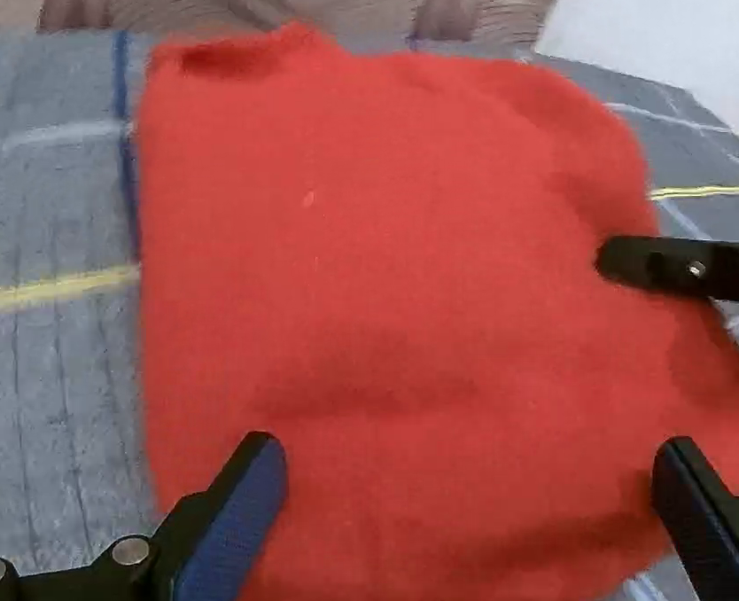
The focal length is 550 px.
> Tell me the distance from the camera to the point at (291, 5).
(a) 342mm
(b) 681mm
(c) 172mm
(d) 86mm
(a)
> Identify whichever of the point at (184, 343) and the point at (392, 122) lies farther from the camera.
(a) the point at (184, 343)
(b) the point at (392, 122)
(b)
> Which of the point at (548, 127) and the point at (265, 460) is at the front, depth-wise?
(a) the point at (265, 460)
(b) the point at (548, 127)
(a)
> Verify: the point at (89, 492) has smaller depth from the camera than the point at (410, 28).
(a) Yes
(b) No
(a)
